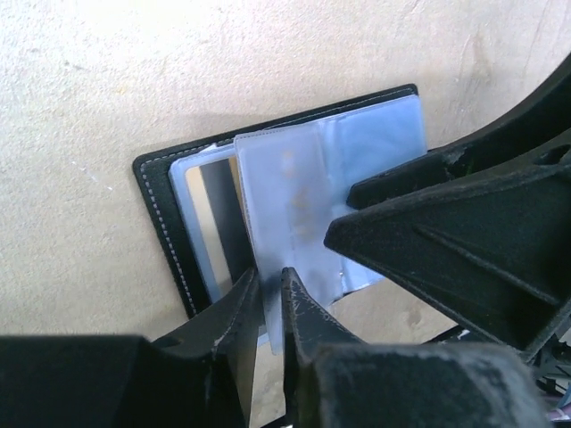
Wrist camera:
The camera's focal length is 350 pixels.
Which of the spot at 163,46 and the spot at 512,20 is at the greater distance from the camera?
Answer:
The spot at 512,20
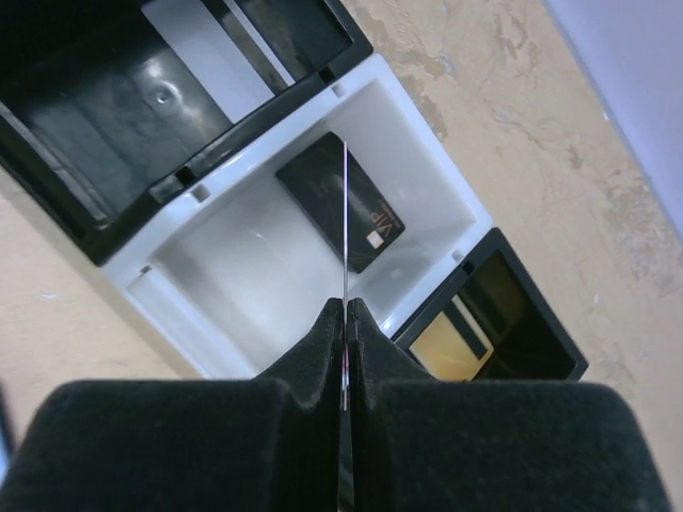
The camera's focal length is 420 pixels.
Which of the spot at 48,32 and the spot at 597,164 is at the greater distance from the camera?
Answer:
The spot at 597,164
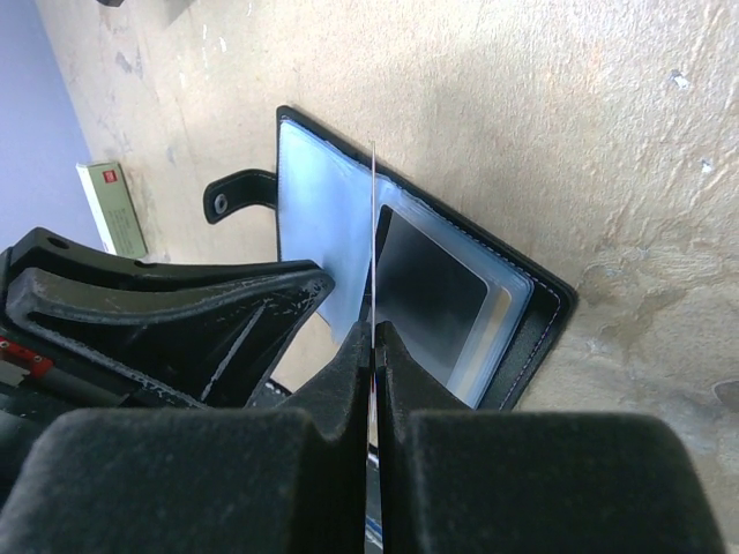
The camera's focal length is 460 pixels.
Which of the spot at 434,151 and the spot at 237,181 is at the greater distance from the camera?
Answer:
The spot at 237,181
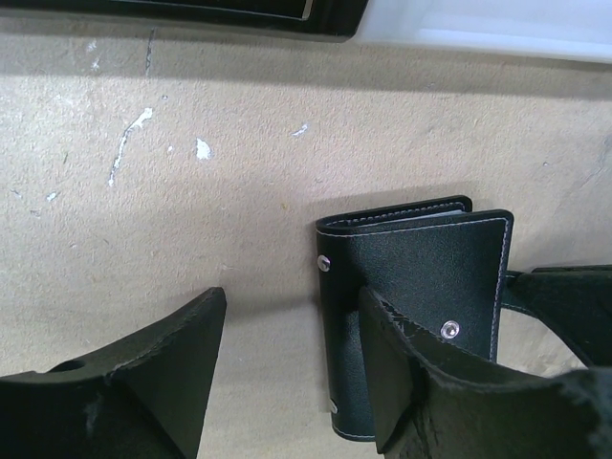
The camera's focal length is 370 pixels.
Which of the spot at 86,307 and the spot at 575,175 is at the greater distance from the camera?
Answer:
The spot at 575,175
